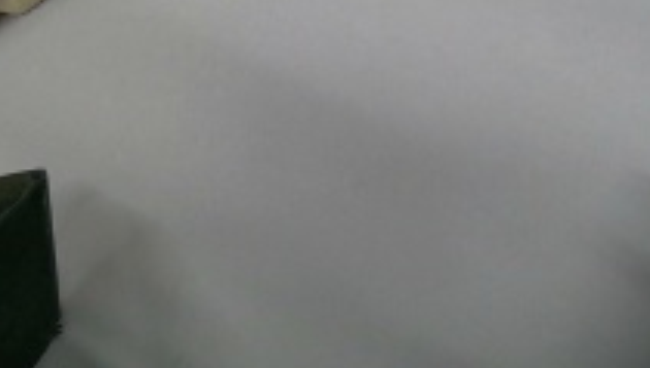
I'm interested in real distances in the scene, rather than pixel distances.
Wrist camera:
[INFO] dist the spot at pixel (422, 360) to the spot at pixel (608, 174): 4.7 centimeters
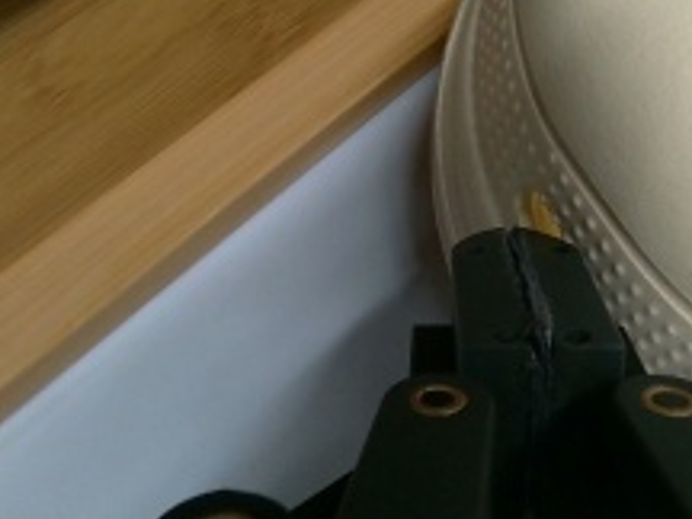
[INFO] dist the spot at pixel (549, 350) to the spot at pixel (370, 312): 6.8 centimeters
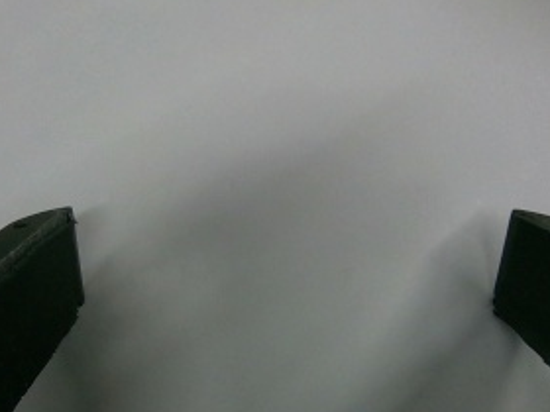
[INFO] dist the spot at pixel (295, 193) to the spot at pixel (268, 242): 1.6 centimeters
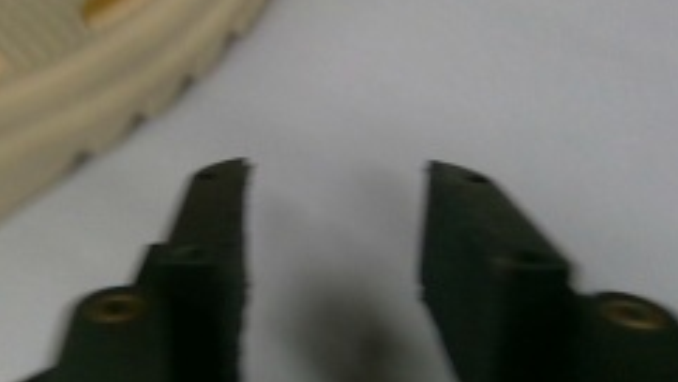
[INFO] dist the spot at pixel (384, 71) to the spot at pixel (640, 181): 6.7 centimeters
